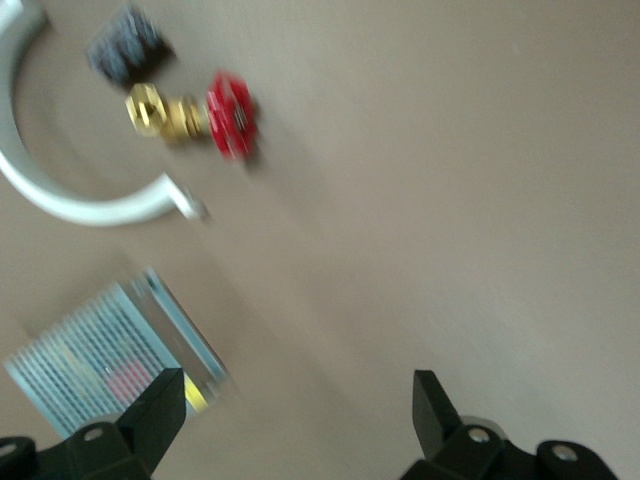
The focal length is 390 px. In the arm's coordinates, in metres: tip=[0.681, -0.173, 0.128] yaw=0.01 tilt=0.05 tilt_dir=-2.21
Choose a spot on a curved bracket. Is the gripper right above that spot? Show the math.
Curved bracket: at (23, 19)
Spot straight below the gripper: (315, 304)
Error right in the image: about -0.196 m
Error up in the image: about 0.206 m
Image right, in the arm's axes = (cos(yaw), sin(yaw)) = (cos(0.01), sin(0.01)) = (1.000, 0.010)
Image up, in the arm's axes = (-sin(yaw), cos(yaw)) = (-0.010, 1.000)
Move = error right * image right + error up * image up = -0.196 * (1.000, 0.010) + 0.206 * (-0.010, 1.000) = (-0.198, 0.204) m
Goal = tip + move = (0.681, -0.173) + (-0.198, 0.204) = (0.483, 0.031) m
Distance to move = sqrt((-0.198)^2 + 0.204^2) = 0.284 m
Lined up (within 0.02 m)? 0.284 >= 0.02, so no
